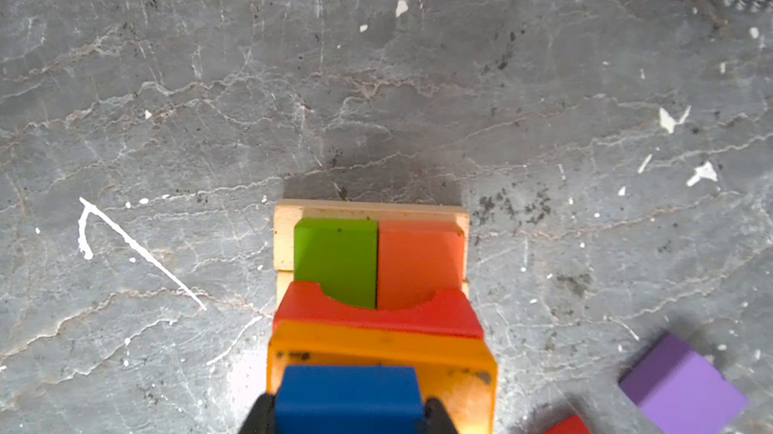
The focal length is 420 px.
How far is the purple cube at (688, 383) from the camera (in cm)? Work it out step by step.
Actual size ≈ 3.0 cm
Opposite edges: (653, 423), (709, 362)
Size in pixels = √((709 − 653)² + (423 − 362)²) = 83 px
Depth = focal length × actual size ÷ size in pixels = 420 × 3.0 ÷ 83 = 15.2 cm
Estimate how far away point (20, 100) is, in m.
0.180
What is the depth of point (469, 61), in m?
0.166
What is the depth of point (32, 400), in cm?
19.5
